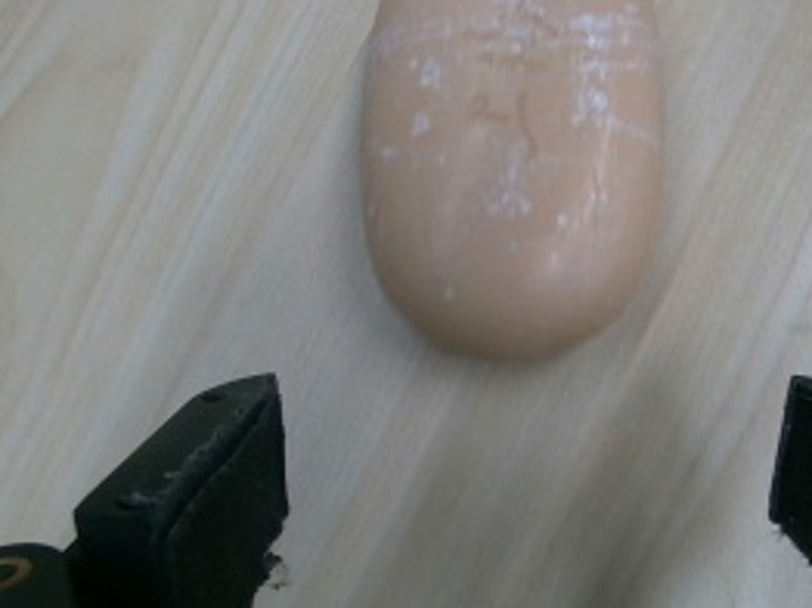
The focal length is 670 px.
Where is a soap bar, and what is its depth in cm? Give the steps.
Position in the image: (512, 162)
Endpoints: (364, 179), (661, 179)
Apparent size = 661 - 364 = 297 px
Actual size ~ 5.4 cm
Depth = focal length * actual size / apparent size = 670 * 5.4 / 297 = 12.2 cm
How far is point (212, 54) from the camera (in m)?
0.155
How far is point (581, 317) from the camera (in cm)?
12.1
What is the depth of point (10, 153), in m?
0.156
